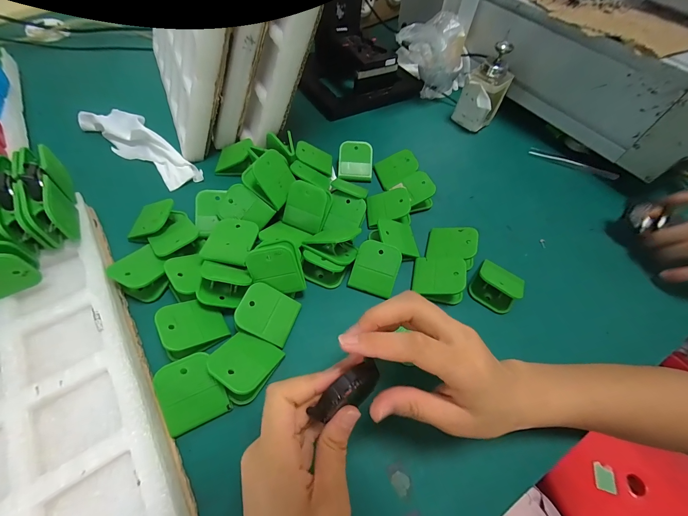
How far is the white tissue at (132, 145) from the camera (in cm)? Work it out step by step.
Endpoints: (81, 111), (184, 184)
True size ≈ 17.4 cm
Apparent size = √((184 - 81)² + (184 - 111)²) = 126 px
Focal length ≈ 290 px
Depth = focal length · true size / apparent size = 290 · 17.4 / 126 = 40.0 cm
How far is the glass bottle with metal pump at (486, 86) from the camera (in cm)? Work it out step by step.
Endpoints: (508, 41), (464, 128)
True size ≈ 15.3 cm
Apparent size = √((508 - 464)² + (128 - 41)²) = 97 px
Depth = focal length · true size / apparent size = 290 · 15.3 / 97 = 45.7 cm
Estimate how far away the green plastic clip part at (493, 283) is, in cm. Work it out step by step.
Endpoints: (477, 270), (522, 298)
True size ≈ 5.7 cm
Apparent size = √((522 - 477)² + (298 - 270)²) = 53 px
Depth = focal length · true size / apparent size = 290 · 5.7 / 53 = 31.2 cm
